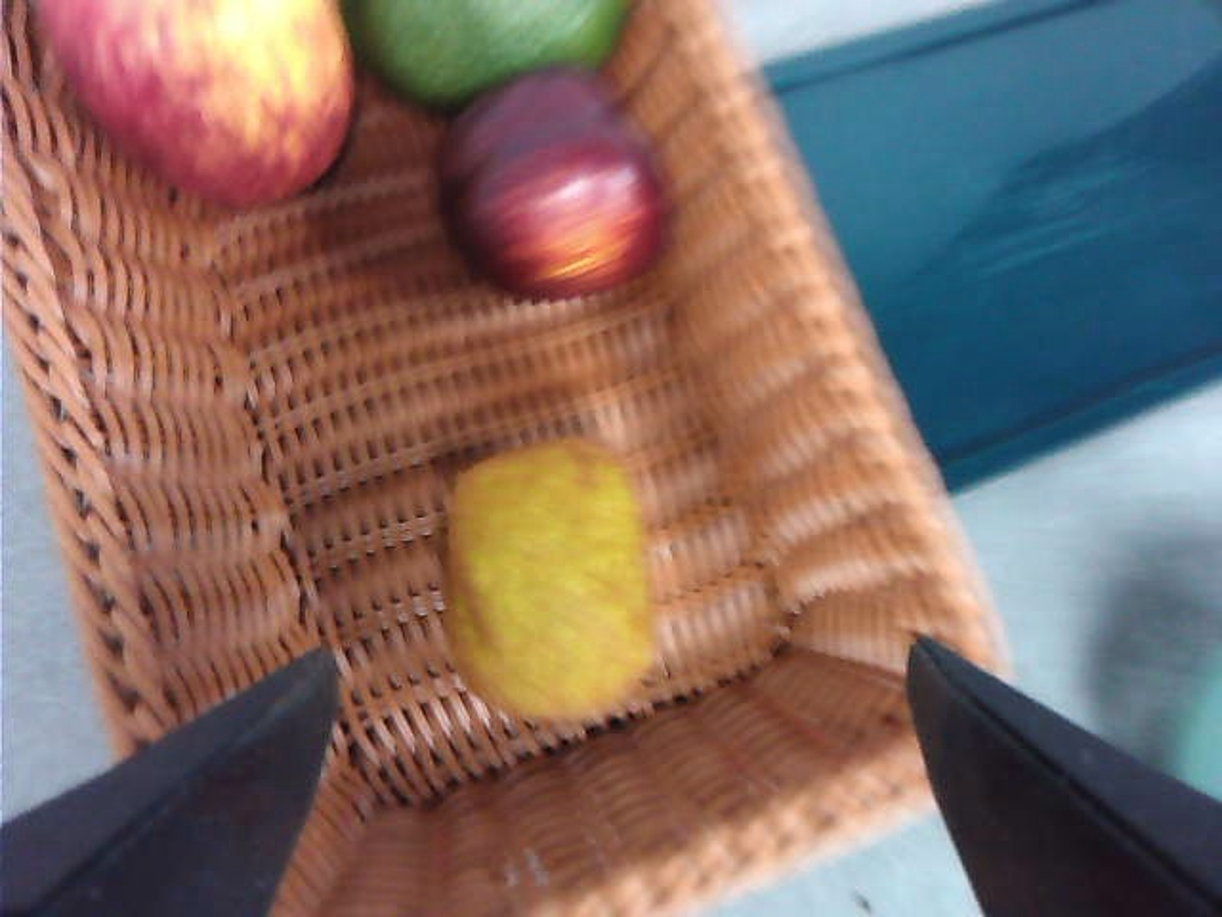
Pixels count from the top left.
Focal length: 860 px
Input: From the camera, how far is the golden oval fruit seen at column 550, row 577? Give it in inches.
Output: Close to 8 in.
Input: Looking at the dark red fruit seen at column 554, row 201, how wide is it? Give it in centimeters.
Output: Just about 6 cm.
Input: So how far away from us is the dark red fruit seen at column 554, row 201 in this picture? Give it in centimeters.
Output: Around 23 cm.
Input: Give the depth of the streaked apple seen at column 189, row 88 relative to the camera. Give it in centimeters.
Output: Maybe 21 cm.
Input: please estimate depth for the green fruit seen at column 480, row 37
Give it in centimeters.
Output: Around 24 cm.
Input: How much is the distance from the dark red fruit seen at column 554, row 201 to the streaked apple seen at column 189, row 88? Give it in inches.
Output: Around 4 in, point to point.
